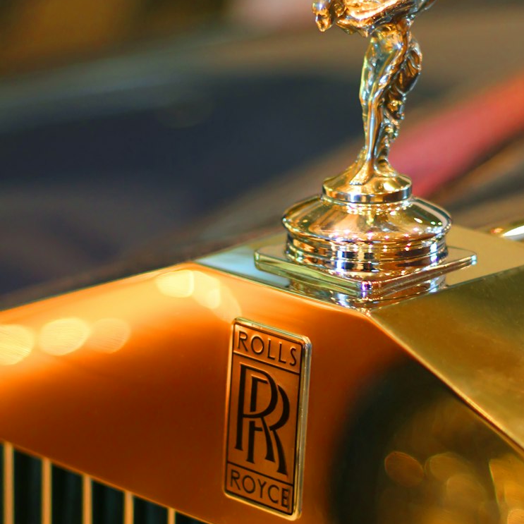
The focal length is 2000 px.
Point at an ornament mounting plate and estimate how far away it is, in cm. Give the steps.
Pixel: (358, 280)
Edge pixels: (255, 263), (472, 265)
Size in the image = sqrt((472 - 255)**2 + (265 - 263)**2) = 217 px
Physical size ~ 6.2 cm
Depth = focal length * physical size / size in the image = 2000 * 6.2 / 217 = 57.1 cm
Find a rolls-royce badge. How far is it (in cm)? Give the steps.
Pixel: (266, 416)
Edge pixels: (266, 507), (268, 327)
Size in the image = sqrt((268 - 266)**2 + (507 - 327)**2) = 180 px
Physical size ~ 5.0 cm
Depth = focal length * physical size / size in the image = 2000 * 5.0 / 180 = 55.6 cm
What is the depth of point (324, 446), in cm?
54.2
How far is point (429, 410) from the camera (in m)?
0.53
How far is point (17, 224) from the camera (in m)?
0.87
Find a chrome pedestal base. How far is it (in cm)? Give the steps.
Pixel: (366, 233)
Edge pixels: (288, 231), (446, 233)
Size in the image = sqrt((446 - 288)**2 + (233 - 231)**2) = 158 px
Physical size ~ 4.5 cm
Depth = focal length * physical size / size in the image = 2000 * 4.5 / 158 = 57.0 cm
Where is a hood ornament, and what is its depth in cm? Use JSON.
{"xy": [392, 61], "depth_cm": 58.6}
